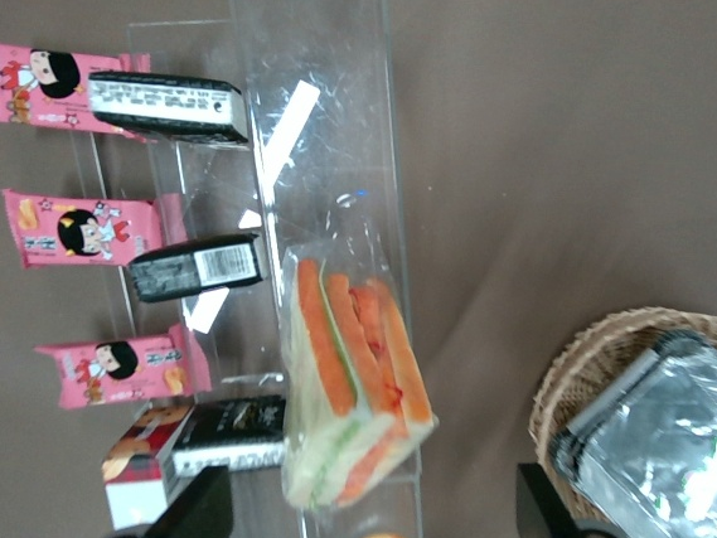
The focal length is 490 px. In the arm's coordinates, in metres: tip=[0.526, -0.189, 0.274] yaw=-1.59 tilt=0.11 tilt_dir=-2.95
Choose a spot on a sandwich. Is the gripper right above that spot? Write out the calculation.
Sandwich: pixel (353, 382)
Where the gripper would land: (381, 424)
Gap right in the picture: about -0.011 m
Gap up in the picture: about 0.012 m
Picture right, in the arm's axes = (cos(yaw), sin(yaw)) = (cos(-1.59), sin(-1.59)) = (-0.019, -1.000)
Picture up, in the arm's axes = (-sin(yaw), cos(yaw)) = (1.000, -0.019)
Move = gap right * picture right + gap up * picture up = -0.011 * (-0.019, -1.000) + 0.012 * (1.000, -0.019) = (0.012, 0.011) m
Target = tip + move = (0.526, -0.189) + (0.012, 0.011) = (0.538, -0.178) m
Distance to move = sqrt(0.012^2 + 0.011^2) = 0.016 m
Lined up (within 0.02 m)? 0.016 < 0.02, so yes
